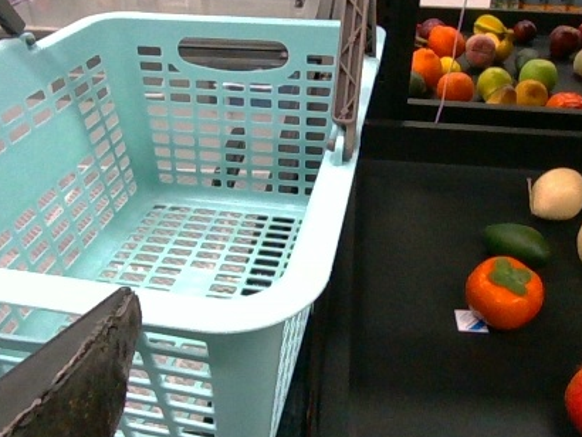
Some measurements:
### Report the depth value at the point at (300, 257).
22.2 centimetres or so.

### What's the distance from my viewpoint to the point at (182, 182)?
Roughly 58.9 centimetres.

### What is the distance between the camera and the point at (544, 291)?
Looks like 70.7 centimetres.

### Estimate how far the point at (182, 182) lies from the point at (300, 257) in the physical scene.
Best guess: 38.8 centimetres.

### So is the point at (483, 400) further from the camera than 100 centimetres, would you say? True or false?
False

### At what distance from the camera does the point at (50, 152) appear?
Roughly 45.8 centimetres.

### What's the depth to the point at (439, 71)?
Depth: 123.8 centimetres.

